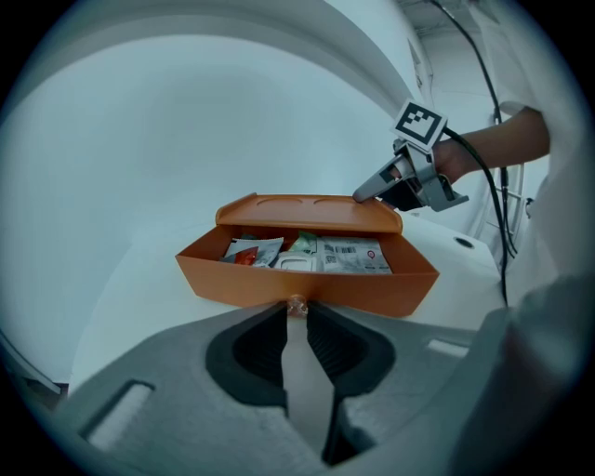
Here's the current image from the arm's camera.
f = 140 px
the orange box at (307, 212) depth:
0.175 metres
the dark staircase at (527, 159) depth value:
no dark staircase in this image
